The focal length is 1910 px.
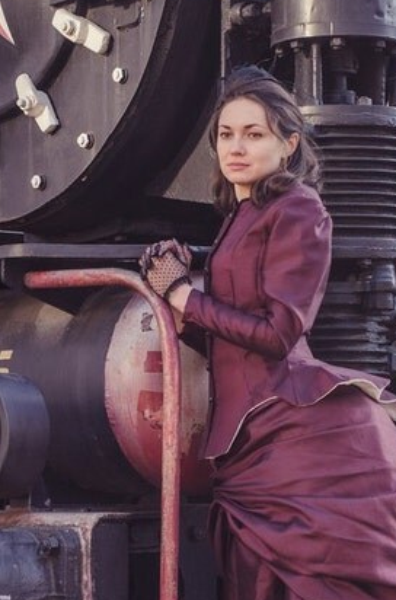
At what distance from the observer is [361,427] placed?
3.77 meters

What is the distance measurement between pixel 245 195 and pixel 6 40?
1.01m

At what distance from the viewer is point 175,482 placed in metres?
3.67

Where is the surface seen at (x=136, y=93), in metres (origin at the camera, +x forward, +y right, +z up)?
(4.33, -0.14, 0.46)

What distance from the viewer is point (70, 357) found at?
3.99 m

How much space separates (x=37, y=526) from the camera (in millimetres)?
3823

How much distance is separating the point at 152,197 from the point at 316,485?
3.64 ft

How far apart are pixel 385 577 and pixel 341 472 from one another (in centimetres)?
22

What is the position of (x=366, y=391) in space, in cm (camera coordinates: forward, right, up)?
(382, 33, -18)

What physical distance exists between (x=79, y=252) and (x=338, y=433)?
0.65 metres

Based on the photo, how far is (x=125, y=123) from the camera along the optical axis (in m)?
4.37

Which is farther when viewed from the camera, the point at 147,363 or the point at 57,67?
the point at 57,67

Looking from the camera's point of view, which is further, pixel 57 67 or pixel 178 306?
pixel 57 67

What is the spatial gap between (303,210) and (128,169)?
0.80 meters

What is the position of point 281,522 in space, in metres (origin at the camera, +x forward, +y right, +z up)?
(3.72, 0.16, -0.43)

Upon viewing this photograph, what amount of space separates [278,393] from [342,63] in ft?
2.70

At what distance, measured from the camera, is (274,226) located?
12.5 ft

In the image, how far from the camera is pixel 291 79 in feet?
14.2

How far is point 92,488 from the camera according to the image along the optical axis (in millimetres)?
4023

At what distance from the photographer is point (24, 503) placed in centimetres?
399

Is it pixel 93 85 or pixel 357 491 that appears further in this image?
pixel 93 85
